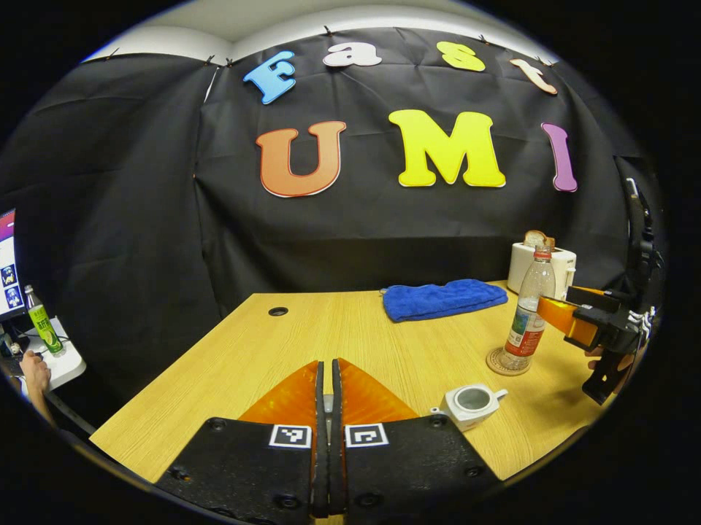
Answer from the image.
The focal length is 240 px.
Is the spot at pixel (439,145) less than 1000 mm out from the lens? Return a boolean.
True
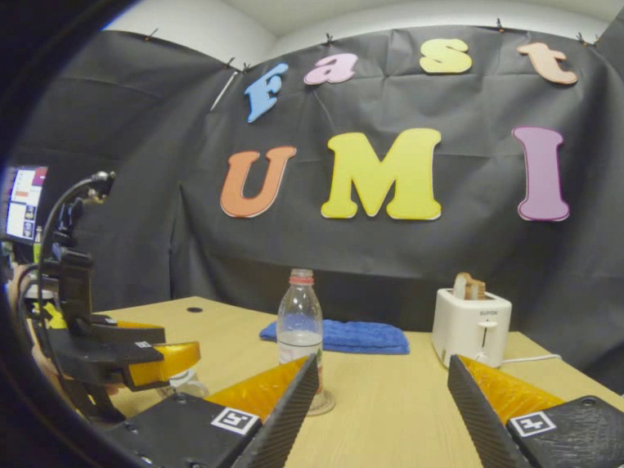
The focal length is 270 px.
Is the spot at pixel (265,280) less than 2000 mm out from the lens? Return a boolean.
True
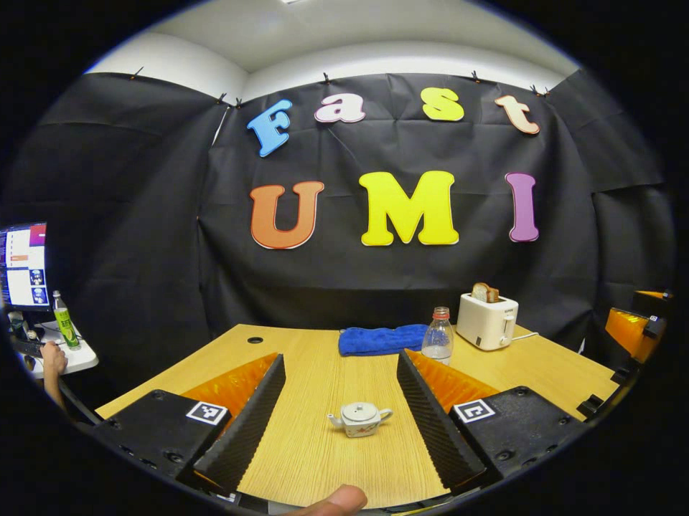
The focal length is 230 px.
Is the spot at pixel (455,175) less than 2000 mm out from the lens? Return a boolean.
True
